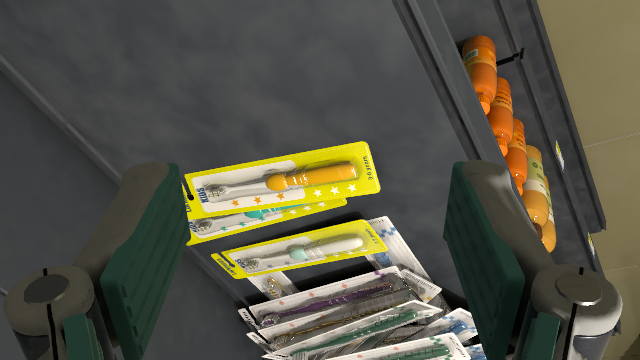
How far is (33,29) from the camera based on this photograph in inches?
17.57

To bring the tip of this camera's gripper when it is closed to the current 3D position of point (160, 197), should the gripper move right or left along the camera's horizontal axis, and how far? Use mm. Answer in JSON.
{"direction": "left", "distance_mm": 36}

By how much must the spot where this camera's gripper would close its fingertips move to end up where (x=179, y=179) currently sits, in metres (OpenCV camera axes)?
(-0.035, -0.010, 0.001)

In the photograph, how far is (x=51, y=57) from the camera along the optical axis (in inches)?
18.26

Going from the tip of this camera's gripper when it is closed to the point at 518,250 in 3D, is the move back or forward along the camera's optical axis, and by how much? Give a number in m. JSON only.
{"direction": "back", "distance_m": 0.030}

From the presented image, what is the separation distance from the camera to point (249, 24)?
1.320ft

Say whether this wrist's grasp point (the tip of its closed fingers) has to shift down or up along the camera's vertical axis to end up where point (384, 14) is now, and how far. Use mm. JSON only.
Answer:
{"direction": "up", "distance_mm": 127}

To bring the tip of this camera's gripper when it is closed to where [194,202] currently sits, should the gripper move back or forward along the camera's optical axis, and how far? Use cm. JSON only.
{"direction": "forward", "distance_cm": 41.0}

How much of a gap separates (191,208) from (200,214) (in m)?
0.011

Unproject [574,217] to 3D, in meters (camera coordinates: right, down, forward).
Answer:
(0.557, 0.082, 1.167)

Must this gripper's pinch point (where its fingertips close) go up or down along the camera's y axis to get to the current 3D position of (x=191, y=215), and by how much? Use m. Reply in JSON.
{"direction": "down", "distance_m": 0.027}

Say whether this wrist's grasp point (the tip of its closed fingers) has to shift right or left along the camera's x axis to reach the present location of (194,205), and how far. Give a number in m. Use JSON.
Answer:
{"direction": "left", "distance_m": 0.128}

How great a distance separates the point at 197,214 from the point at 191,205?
0.011 meters

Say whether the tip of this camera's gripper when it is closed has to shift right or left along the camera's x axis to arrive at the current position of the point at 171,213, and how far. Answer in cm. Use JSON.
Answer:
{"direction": "left", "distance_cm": 3.6}

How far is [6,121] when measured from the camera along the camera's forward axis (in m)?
0.478

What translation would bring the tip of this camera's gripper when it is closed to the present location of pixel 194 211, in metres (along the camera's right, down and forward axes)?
(-0.129, 0.022, 0.415)

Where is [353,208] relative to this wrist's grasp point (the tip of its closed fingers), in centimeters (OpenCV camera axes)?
(3.4, 1.8, 38.4)

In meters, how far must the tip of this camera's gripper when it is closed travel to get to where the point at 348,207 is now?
0.386

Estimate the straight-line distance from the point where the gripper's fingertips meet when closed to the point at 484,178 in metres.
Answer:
0.043
